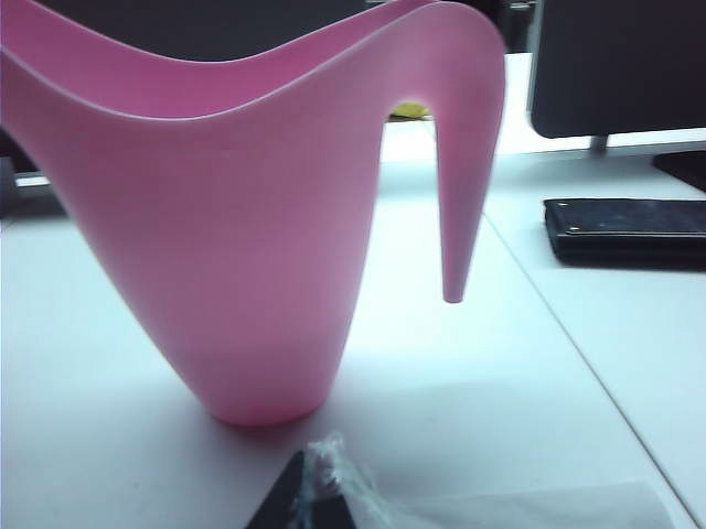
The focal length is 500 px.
From the viewpoint of this photo, the point at x=150, y=332 is 24.8 cm away.
As for the point at x=645, y=38 and the point at x=139, y=453, the farther away is the point at x=645, y=38.
Along the viewing axis, the point at x=434, y=163 lies beyond the point at x=145, y=42 by 12.7 cm.
The depth at the point at x=87, y=278 is 44.4 cm.
The point at x=87, y=278 lies at a distance from the point at x=434, y=163 of about 42.3 cm.
The depth of the point at x=495, y=473 is 25.9 cm.
